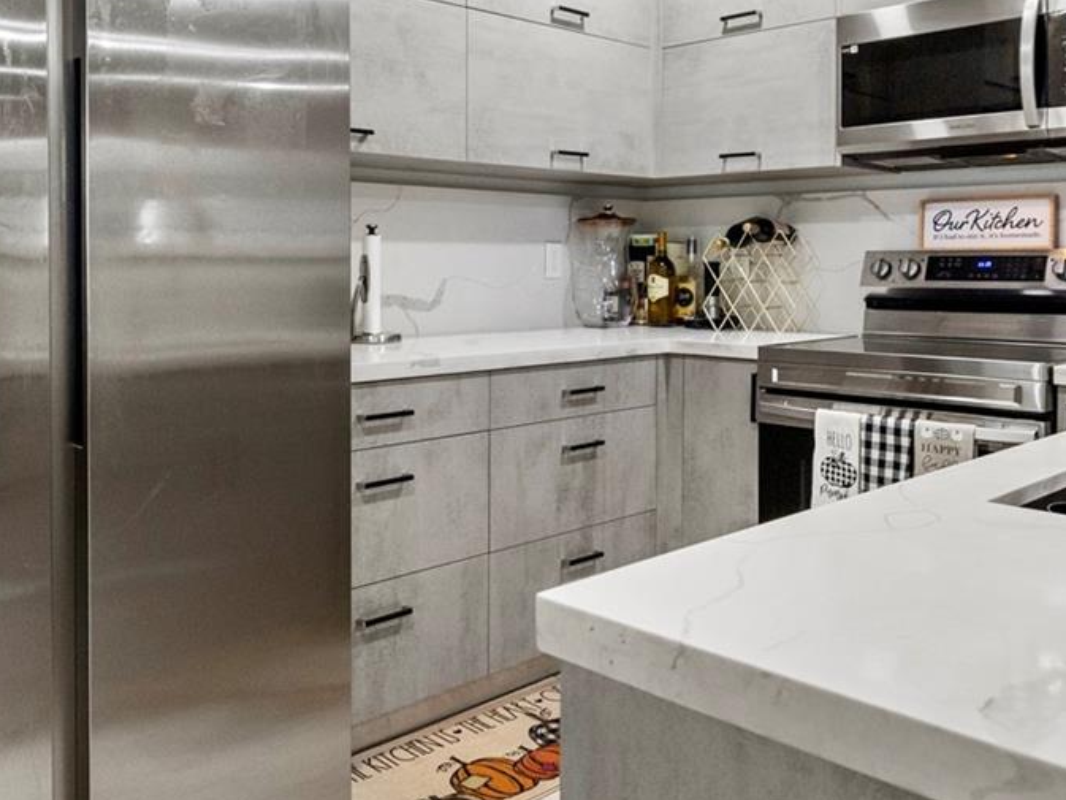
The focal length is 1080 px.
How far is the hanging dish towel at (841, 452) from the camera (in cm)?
276.6
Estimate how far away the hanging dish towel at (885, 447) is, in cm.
267.4
